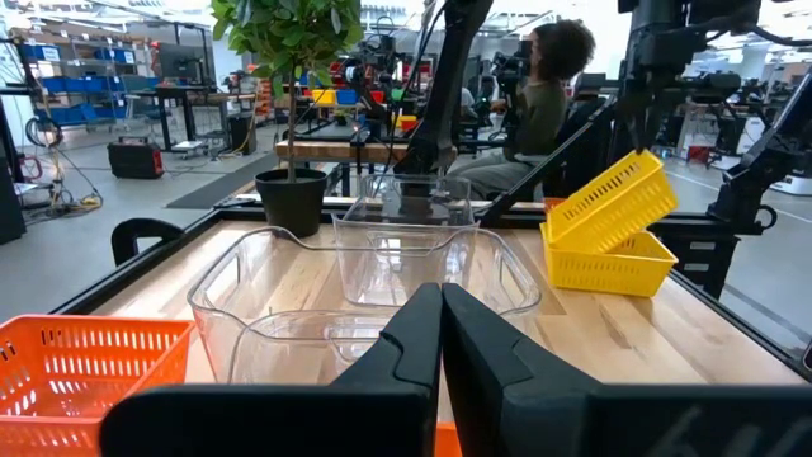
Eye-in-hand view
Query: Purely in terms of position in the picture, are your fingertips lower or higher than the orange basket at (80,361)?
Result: higher
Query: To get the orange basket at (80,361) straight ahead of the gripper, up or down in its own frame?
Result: down
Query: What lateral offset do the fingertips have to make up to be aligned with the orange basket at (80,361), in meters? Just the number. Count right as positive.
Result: -0.30
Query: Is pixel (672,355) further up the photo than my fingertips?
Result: no
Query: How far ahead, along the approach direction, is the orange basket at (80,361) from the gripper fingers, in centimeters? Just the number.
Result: 20
